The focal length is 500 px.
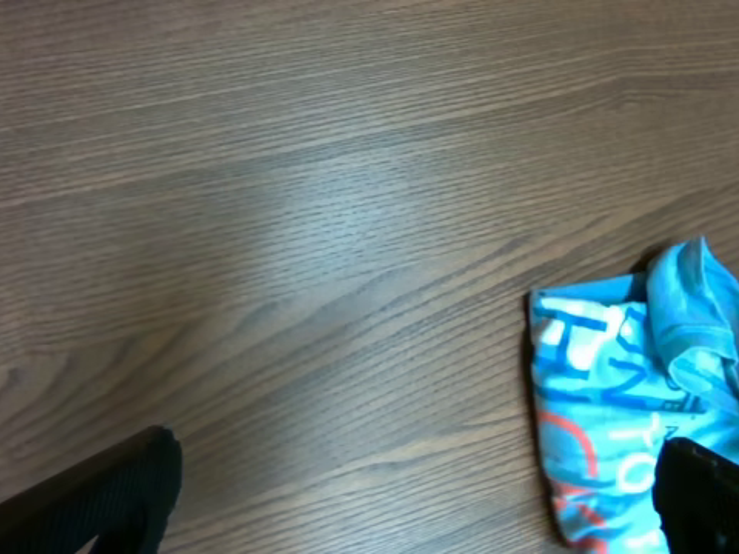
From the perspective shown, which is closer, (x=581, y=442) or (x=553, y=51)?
(x=581, y=442)

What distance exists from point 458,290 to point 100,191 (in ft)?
0.77

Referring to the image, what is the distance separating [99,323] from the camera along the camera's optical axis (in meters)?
0.31

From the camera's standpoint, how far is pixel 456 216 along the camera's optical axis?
0.35 metres

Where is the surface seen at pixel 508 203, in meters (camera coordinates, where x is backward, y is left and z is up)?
(-0.360, -0.103, 0.054)

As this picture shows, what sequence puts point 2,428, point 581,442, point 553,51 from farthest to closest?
1. point 553,51
2. point 581,442
3. point 2,428

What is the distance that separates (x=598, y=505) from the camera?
0.34 meters

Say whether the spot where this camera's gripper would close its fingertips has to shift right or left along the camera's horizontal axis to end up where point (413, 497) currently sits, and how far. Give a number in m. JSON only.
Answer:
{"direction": "right", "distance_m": 0.022}

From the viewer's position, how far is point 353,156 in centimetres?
34.0

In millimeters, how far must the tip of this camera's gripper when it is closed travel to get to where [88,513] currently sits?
52

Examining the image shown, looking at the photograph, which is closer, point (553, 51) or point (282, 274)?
point (282, 274)

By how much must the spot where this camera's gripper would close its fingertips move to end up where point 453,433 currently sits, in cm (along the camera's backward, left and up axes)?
(-25.9, -5.2, -7.8)

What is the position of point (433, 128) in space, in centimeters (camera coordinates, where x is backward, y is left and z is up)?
(-34.9, -4.5, 10.4)

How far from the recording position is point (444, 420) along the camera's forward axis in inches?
13.88

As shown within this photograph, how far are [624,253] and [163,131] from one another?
1.113ft

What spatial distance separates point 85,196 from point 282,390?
6.53 inches

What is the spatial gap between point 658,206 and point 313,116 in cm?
27.9

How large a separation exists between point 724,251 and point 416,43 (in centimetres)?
30.7

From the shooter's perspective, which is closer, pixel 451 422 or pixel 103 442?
pixel 103 442

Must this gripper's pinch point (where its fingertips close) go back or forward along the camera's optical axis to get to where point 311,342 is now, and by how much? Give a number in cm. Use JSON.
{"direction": "forward", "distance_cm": 24.1}

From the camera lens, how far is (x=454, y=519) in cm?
35.5

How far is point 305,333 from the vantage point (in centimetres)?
33.5

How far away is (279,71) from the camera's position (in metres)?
0.33

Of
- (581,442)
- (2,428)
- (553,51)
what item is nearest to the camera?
(2,428)

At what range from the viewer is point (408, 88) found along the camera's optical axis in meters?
0.35

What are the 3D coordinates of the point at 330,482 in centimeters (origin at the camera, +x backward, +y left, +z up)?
(-33.9, 2.6, -13.8)

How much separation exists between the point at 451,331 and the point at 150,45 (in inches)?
10.43
